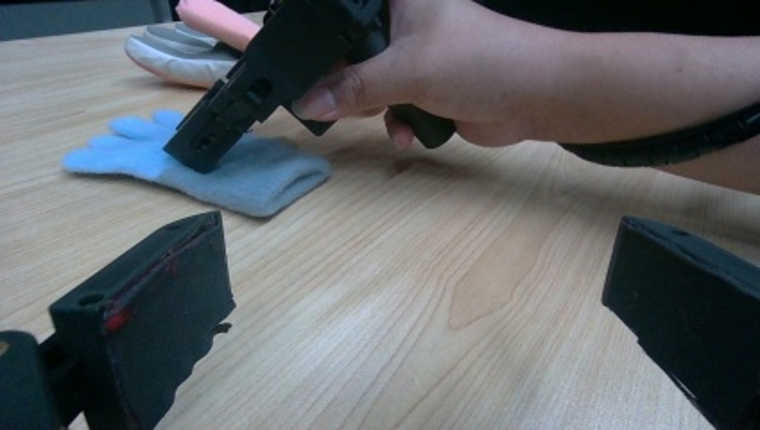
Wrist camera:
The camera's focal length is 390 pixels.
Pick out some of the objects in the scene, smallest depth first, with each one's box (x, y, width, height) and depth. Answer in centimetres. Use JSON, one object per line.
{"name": "light blue glove", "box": [63, 109, 267, 108], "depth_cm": 20.3}
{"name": "pink cloth", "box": [176, 0, 84, 52], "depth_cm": 28.5}

